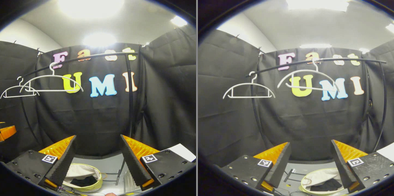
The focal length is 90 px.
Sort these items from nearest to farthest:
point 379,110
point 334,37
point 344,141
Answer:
point 379,110 → point 344,141 → point 334,37

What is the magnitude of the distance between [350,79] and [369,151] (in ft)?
4.04

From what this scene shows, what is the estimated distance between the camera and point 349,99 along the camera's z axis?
3.333 ft

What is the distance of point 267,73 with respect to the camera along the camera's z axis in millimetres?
1165

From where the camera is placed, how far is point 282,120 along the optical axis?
1097 mm

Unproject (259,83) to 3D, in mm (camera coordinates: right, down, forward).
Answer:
(-514, -230, 1121)

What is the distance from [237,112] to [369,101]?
1.72m

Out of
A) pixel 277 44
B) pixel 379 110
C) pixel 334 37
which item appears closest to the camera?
pixel 379 110

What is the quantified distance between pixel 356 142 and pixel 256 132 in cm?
148.7

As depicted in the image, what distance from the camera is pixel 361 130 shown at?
3.089 ft

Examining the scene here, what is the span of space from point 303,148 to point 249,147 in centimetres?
73.0

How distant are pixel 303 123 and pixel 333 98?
1.739 ft

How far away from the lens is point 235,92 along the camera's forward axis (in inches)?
32.14

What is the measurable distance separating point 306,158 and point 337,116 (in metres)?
0.85

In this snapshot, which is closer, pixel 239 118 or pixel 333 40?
pixel 239 118

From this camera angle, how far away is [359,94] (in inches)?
39.21

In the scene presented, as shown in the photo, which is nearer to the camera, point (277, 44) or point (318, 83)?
point (318, 83)

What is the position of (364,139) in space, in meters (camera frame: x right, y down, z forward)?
(0.960, 0.694, 0.822)

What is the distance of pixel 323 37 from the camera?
6.398 ft

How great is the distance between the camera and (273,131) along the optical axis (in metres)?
1.09

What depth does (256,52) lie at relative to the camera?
1.16 metres

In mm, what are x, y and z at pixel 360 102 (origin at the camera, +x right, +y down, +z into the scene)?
(901, 71, 984)

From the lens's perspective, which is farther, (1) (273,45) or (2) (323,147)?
(1) (273,45)
